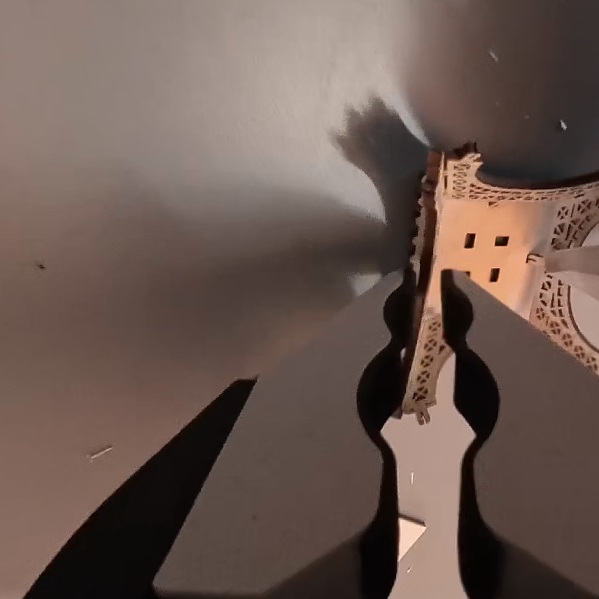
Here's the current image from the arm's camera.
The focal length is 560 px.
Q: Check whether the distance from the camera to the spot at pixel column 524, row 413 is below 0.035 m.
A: No
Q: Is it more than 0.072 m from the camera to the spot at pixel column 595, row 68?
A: Yes
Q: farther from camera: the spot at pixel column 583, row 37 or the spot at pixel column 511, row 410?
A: The more distant is the spot at pixel column 583, row 37.
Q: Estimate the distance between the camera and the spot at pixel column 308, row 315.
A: Around 0.159 m.
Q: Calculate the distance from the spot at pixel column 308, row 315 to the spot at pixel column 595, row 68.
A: About 0.106 m apart.
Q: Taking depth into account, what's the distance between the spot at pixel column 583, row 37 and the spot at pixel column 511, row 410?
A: Somewhere around 0.114 m.
